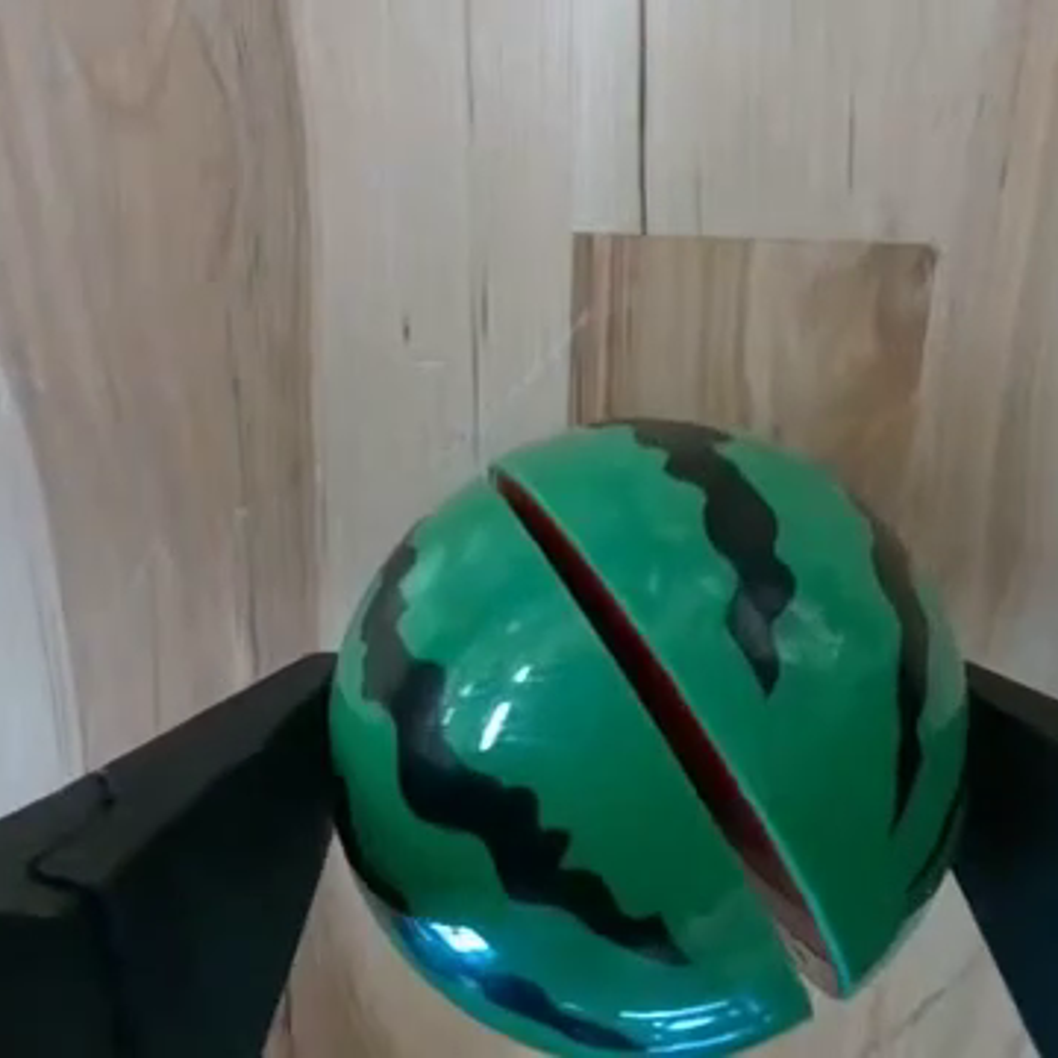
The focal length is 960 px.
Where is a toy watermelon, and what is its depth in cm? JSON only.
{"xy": [650, 733], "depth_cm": 7.8}
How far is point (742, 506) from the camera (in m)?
0.09
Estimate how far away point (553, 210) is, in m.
0.11
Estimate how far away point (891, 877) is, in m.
0.08
